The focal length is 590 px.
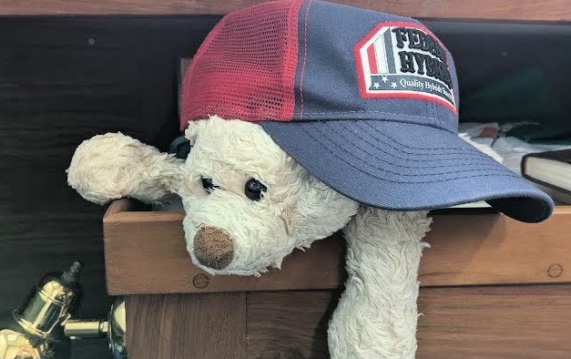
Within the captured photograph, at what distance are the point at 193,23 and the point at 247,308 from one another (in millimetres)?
330

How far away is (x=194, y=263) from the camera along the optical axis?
44 centimetres

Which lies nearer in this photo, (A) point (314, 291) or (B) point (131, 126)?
(A) point (314, 291)

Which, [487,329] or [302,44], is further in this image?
[487,329]

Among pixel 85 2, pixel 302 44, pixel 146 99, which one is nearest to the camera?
pixel 302 44

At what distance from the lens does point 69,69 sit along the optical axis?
2.53ft

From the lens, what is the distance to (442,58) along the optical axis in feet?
1.55

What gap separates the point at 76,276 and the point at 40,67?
300 millimetres

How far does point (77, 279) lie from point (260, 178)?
0.30 m

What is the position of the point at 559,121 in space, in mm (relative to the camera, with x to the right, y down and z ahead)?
(395, -83, 842)

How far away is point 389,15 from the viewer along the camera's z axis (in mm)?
456

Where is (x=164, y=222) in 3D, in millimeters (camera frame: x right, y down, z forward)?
(-93, 33, 458)

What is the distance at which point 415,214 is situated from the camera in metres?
0.45

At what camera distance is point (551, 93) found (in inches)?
35.3

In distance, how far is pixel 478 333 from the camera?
1.68ft

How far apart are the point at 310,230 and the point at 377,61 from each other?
0.44ft

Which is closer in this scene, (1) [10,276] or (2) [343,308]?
(2) [343,308]

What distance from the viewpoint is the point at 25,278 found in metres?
0.83

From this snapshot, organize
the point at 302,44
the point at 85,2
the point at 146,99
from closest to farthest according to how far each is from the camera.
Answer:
1. the point at 302,44
2. the point at 85,2
3. the point at 146,99

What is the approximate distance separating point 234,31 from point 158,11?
0.31 feet

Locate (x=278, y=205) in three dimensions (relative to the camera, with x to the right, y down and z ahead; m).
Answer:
(0.00, 0.02, 0.42)

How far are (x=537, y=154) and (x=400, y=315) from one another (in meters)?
0.35

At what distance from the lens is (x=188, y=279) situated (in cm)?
47
